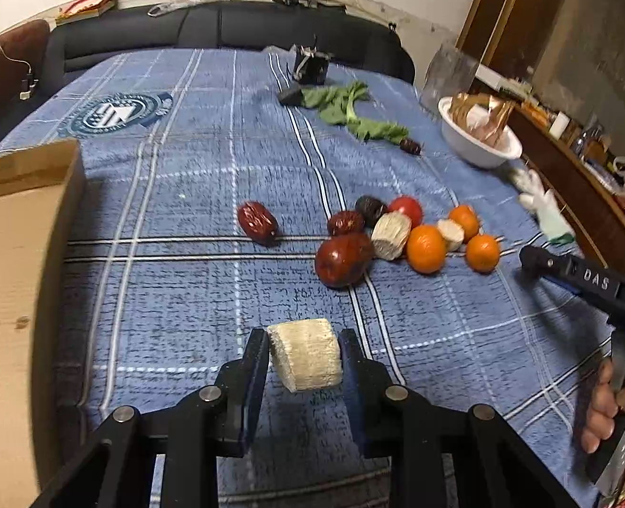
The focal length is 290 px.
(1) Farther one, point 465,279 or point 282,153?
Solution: point 282,153
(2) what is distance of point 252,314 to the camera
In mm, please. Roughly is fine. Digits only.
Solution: 160
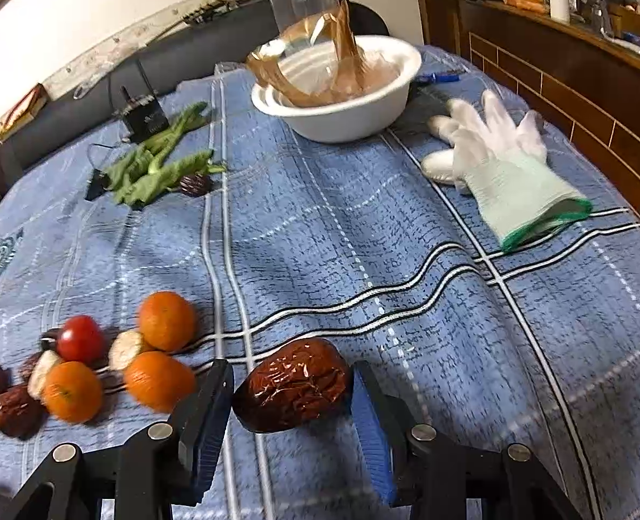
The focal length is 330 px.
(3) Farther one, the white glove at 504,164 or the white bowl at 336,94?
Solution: white bowl
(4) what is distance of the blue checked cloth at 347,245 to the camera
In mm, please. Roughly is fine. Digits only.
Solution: 185
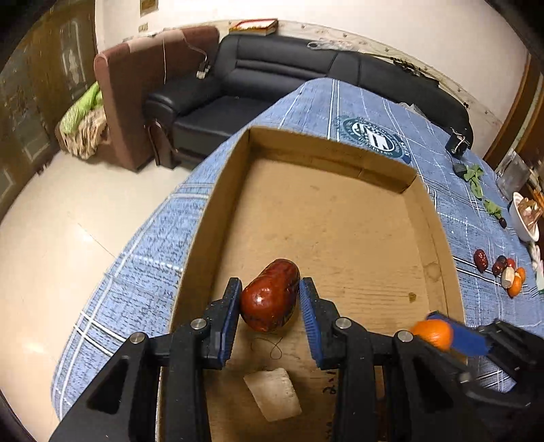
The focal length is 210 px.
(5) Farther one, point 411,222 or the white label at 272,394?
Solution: point 411,222
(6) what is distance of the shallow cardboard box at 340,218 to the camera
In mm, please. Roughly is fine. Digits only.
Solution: 187
